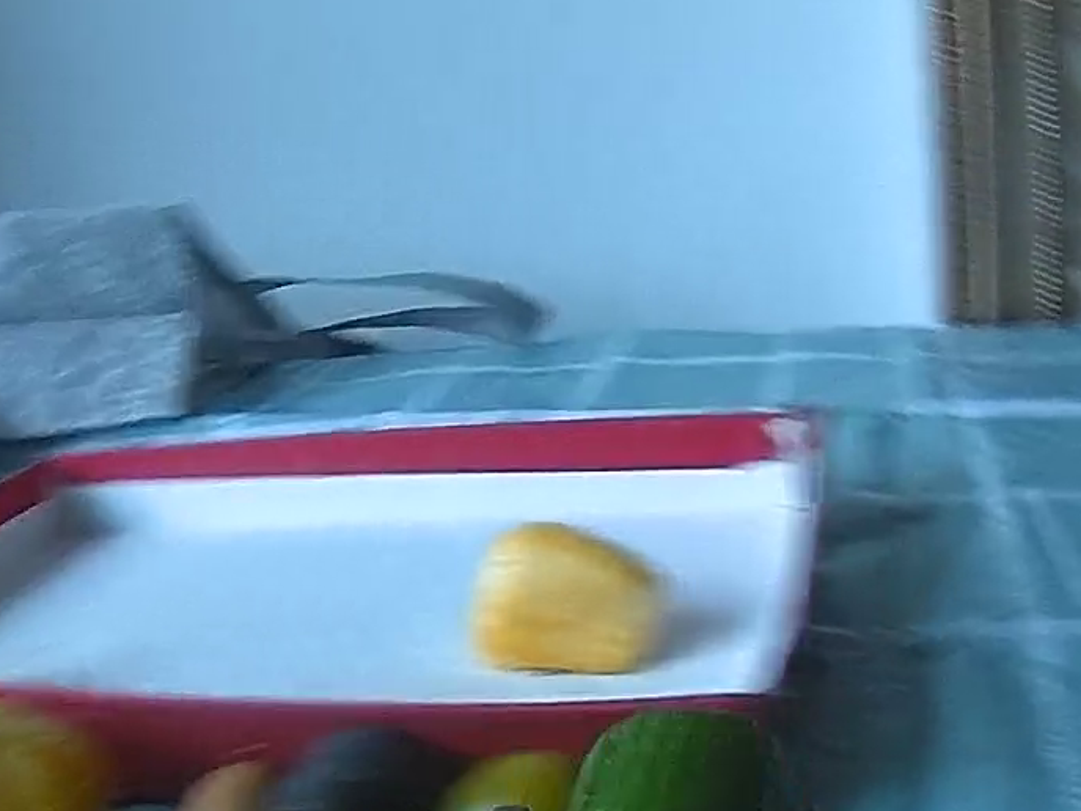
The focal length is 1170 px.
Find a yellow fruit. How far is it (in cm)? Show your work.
Position in the image: (566, 599)
Edge pixels: (473, 595), (666, 604)
Span in pixels = √((666 − 473)² + (604 − 595)²) = 193 px
Actual span ≈ 5.2 cm
Depth = focal length × actual span ÷ span in pixels = 1170 × 5.2 ÷ 193 = 31.5 cm
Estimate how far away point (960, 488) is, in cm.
41.7
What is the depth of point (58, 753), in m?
0.226
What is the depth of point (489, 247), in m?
0.825
